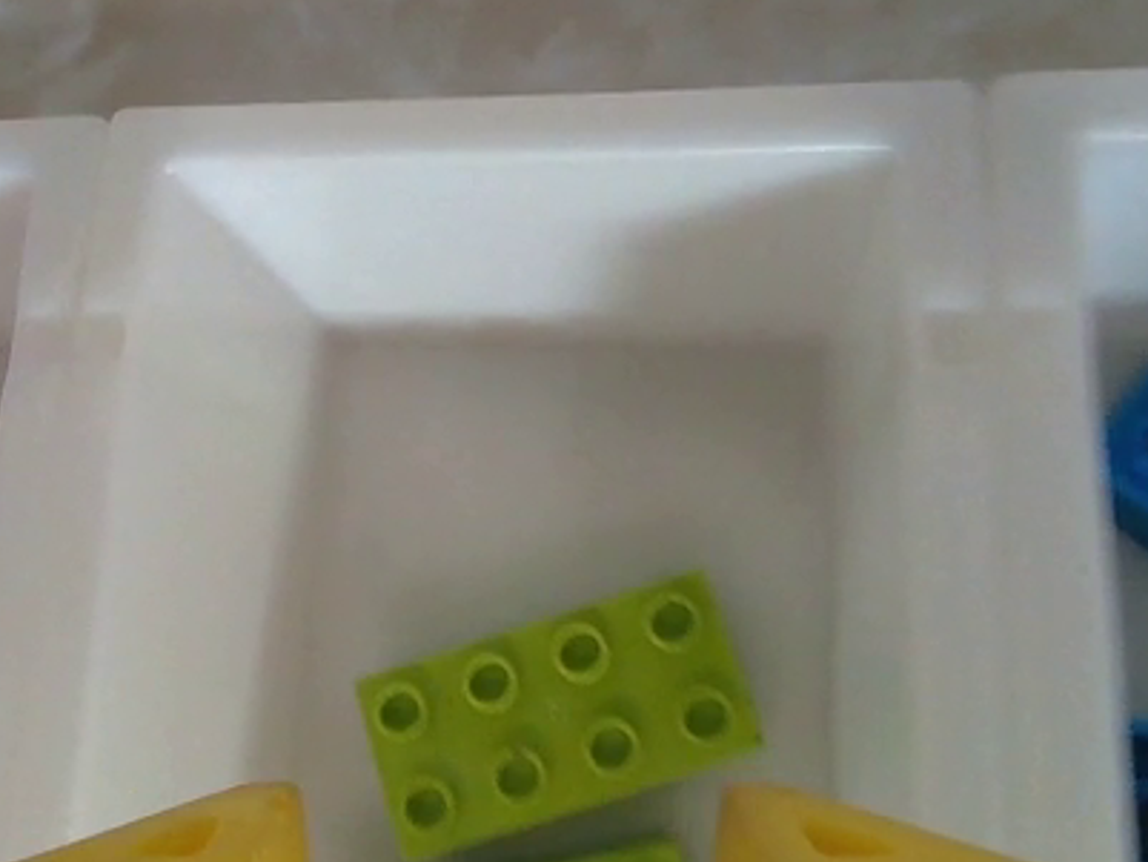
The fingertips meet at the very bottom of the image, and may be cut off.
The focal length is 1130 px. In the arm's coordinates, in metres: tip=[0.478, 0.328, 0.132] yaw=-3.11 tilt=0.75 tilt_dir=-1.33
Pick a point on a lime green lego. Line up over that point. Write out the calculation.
Lime green lego: pixel (533, 725)
Going straight down, the gripper lands at: (619, 791)
Error right in the image ≈ -0.014 m
Error up in the image ≈ 0.010 m
Image right, in the arm's axes = (cos(yaw), sin(yaw)) = (cos(-3.11), sin(-3.11)) = (-1.000, -0.032)
Image up, in the arm's axes = (-sin(yaw), cos(yaw)) = (0.032, -1.000)
Move = error right · image right + error up · image up = -0.014 · (-1.000, -0.032) + 0.010 · (0.032, -1.000) = (0.014, -0.010) m
Target = tip + move = (0.478, 0.328) + (0.014, -0.010) = (0.492, 0.318) m
Distance to move = √(0.014² + (-0.010)²) = 0.017 m
Lined up to begin with (within 0.02 m)? 0.017 < 0.02, so yes
